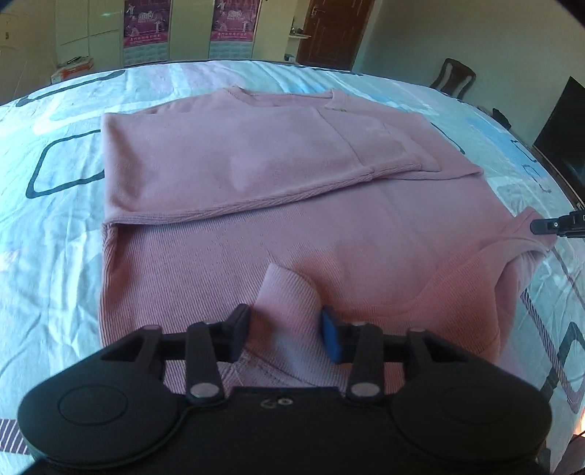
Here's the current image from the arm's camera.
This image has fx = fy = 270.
Between pixel <289, 97> and pixel <220, 261>, the more distant from the lens is pixel <289, 97>.
Pixel <152, 78> is at a depth of 36 centimetres.
The distance between the lens and pixel <149, 354> is 7 centimetres.
The z-distance from the camera to pixel <501, 114> is 152 centimetres.
Between pixel <268, 15> and pixel <394, 174>, the one more in the foreground is pixel <394, 174>.
